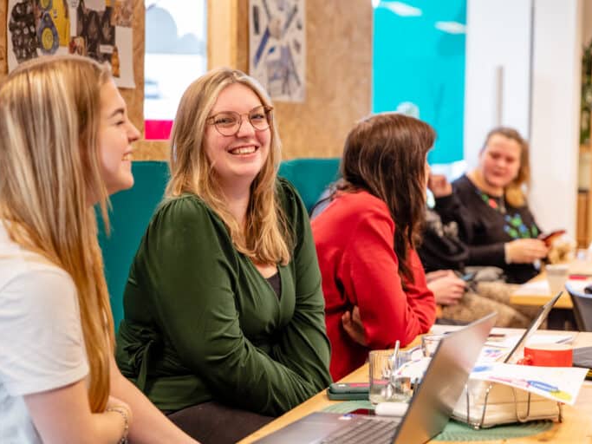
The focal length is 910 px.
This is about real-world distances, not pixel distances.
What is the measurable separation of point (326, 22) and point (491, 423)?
12.2 feet

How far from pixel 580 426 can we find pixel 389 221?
3.89 ft

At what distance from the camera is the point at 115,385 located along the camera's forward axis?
6.08 ft

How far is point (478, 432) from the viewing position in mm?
1733

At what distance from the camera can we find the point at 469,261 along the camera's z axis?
5.04 m

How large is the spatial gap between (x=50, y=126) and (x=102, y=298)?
1.08 ft

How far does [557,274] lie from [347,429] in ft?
7.76

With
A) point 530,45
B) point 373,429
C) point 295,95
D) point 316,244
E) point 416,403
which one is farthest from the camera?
point 530,45

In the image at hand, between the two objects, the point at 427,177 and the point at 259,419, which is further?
the point at 427,177

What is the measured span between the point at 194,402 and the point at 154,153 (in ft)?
4.90

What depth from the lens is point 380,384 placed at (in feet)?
6.34

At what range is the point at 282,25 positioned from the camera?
4575mm

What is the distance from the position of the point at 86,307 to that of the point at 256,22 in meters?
2.94

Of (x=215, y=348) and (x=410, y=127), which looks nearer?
(x=215, y=348)

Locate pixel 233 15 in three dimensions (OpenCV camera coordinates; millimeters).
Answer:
(-280, -928, 4068)

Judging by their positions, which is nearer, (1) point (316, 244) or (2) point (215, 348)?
(2) point (215, 348)

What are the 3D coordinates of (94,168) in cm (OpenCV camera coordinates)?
(-35, -9, 158)

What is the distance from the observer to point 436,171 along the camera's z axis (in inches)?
266

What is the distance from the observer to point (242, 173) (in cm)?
244

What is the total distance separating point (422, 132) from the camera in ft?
9.87

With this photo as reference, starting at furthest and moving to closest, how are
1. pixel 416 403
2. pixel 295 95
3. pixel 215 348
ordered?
pixel 295 95, pixel 215 348, pixel 416 403

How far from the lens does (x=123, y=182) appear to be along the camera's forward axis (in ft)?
5.42

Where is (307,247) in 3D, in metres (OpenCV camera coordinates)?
(0.03, 0.07, 2.57)
